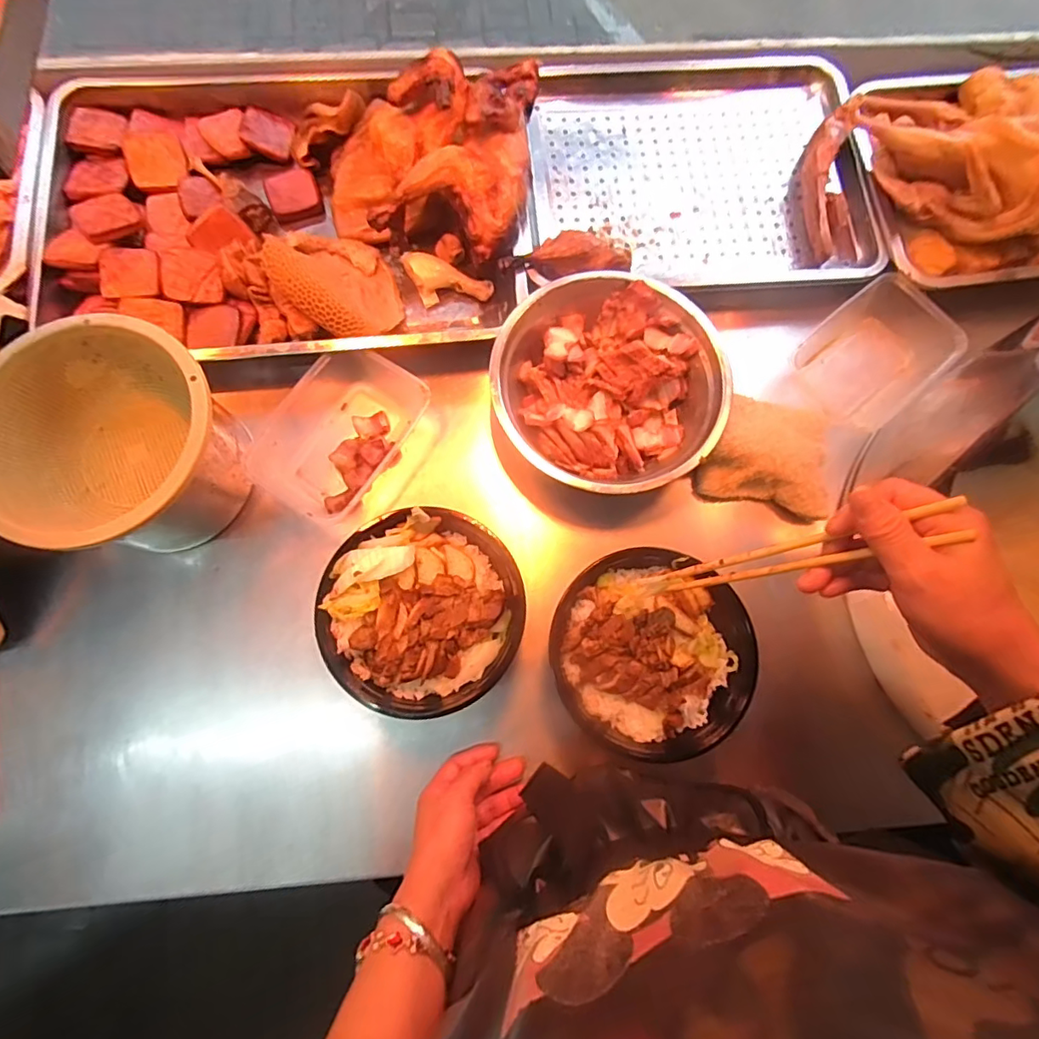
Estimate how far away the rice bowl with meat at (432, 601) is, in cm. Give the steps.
Edge pixels: (314, 613), (525, 613)
Real span ≈ 18.3 cm
Span in pixels = 525 − 314 = 211 px
Focal length ≈ 540 px
Distance from the camera = focal length × real span / span in pixels = 540 × 18.3 / 211 = 46.8 cm
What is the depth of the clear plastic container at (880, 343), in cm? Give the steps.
Edge pixels: (813, 407), (934, 303)
Real span ≈ 16.6 cm
Span in pixels = √((934 − 813)² + (407 − 303)²) = 160 px
Distance from the camera = focal length × real span / span in pixels = 540 × 16.6 / 160 = 56.0 cm
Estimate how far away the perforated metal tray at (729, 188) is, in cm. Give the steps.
Edge pixels: (528, 217), (872, 201)
Real span ≈ 38.2 cm
Span in pixels = √((872 − 528)² + (217 − 201)²) = 344 px
Distance from the camera = focal length × real span / span in pixels = 540 × 38.2 / 344 = 60.0 cm
